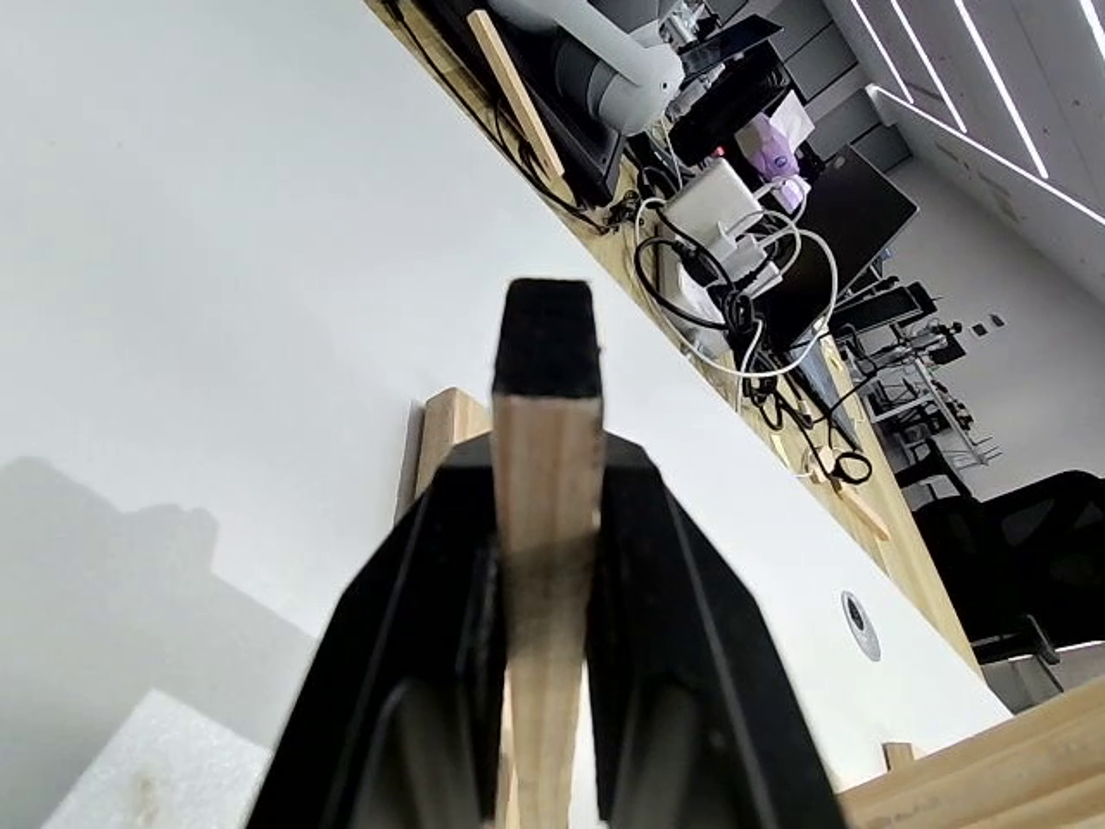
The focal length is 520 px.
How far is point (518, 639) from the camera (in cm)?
7.3
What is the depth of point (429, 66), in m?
0.407
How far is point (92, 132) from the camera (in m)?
0.175
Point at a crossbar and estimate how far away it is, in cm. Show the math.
Pixel: (549, 520)
Endpoints: (499, 553), (594, 553)
Apparent span = 594 - 499 = 95 px
Real span ≈ 1.2 cm
Depth = focal length × real span / apparent span = 520 × 1.2 / 95 = 6.6 cm
